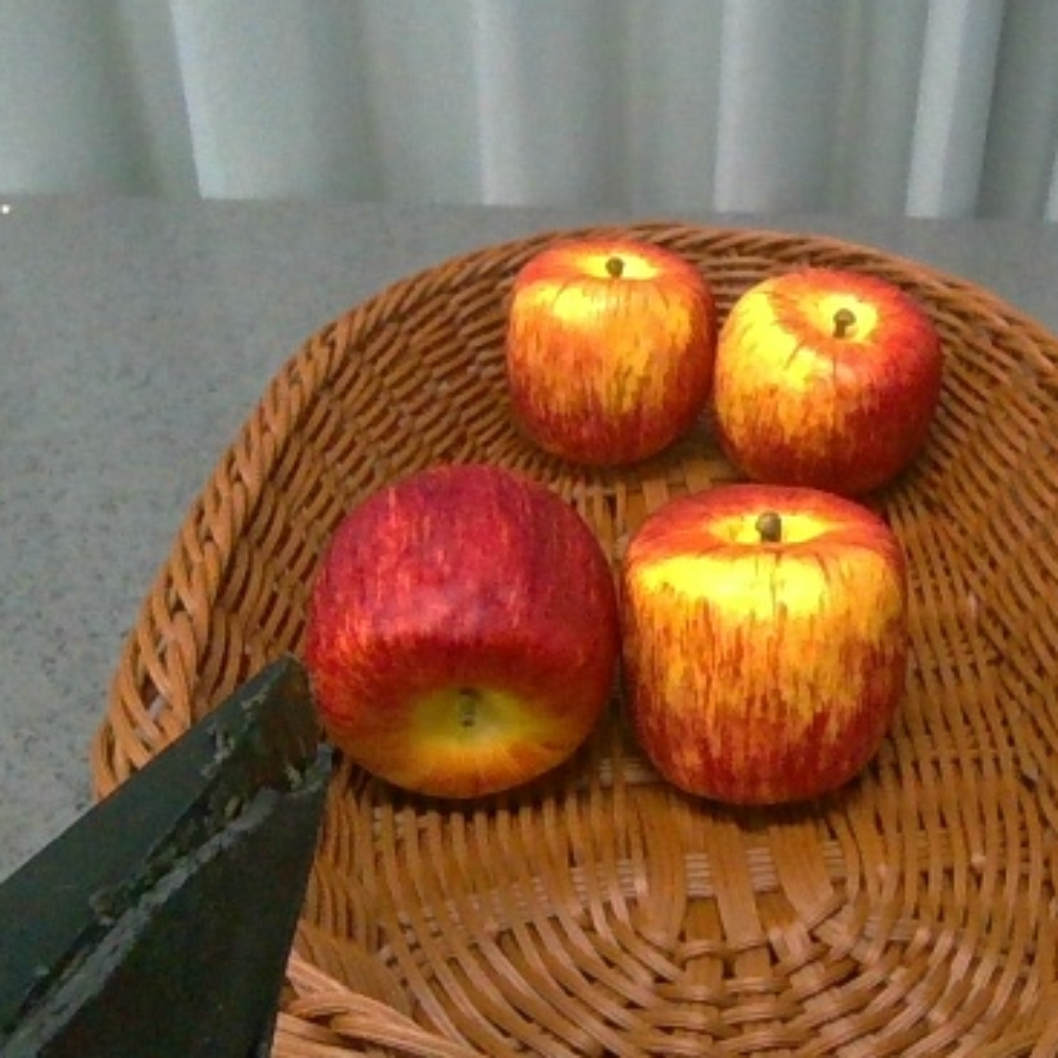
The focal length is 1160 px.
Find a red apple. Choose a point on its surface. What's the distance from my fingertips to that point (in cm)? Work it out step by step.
Where the fingertips would meet: pixel (773, 671), depth ≈ 10.2 cm
Red apple: pixel (606, 312), depth ≈ 35.8 cm
Forward = object depth − fingertip depth = 35.8 − 10.2 = 25.6 cm
Right of the fingertips ≈ -2.9 cm
Down from the fingertips ≈ -5.7 cm
Straight-line distance = √(forward² + right² + down²) = √(25.6² + (-2.9)² + (-5.7)²) = 26.4 cm
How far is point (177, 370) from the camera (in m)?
0.481
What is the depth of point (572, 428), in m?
0.367
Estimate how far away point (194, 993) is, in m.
0.078
